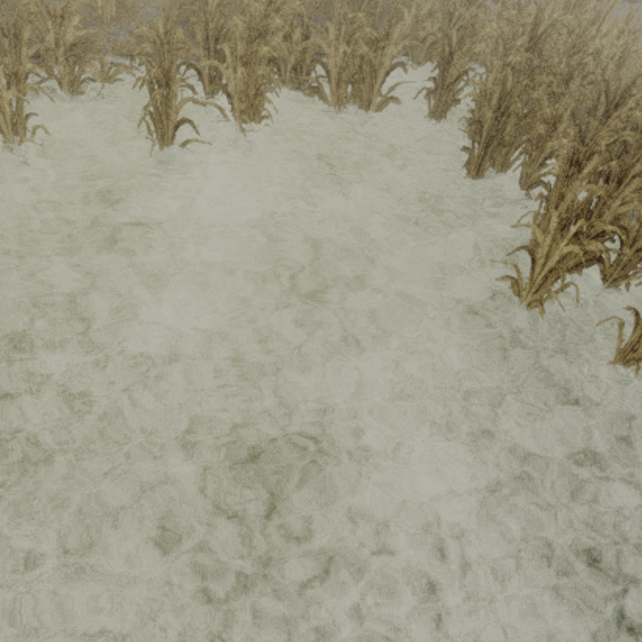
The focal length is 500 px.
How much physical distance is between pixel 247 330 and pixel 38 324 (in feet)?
6.30

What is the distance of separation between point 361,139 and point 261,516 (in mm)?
5916

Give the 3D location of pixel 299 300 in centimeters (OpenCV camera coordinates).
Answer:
(-24, -24, 536)

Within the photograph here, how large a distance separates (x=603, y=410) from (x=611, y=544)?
4.21 ft

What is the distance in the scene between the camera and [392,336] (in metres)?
5.18

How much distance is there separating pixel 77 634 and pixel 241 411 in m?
1.83

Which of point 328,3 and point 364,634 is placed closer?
point 364,634

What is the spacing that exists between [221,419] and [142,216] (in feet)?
9.34

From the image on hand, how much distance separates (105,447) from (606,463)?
4.23 metres

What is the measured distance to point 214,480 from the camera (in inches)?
159

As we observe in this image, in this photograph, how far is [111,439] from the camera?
4.08 meters

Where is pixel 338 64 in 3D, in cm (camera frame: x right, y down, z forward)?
(25, -374, 695)

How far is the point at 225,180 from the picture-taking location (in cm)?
663

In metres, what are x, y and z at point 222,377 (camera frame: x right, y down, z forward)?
(-0.90, 0.50, 4.65)

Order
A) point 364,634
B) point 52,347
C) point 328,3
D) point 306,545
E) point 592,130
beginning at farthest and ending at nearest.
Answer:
point 328,3 → point 592,130 → point 52,347 → point 306,545 → point 364,634

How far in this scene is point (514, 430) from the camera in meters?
4.64

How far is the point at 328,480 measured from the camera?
4.15 metres

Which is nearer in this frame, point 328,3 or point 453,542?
point 453,542

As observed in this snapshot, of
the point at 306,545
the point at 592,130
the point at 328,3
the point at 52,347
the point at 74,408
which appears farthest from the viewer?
the point at 328,3

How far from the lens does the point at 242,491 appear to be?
13.1 ft

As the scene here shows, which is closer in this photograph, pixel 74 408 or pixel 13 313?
pixel 74 408

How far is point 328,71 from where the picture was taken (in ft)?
23.5

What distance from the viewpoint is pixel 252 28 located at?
6.44 metres
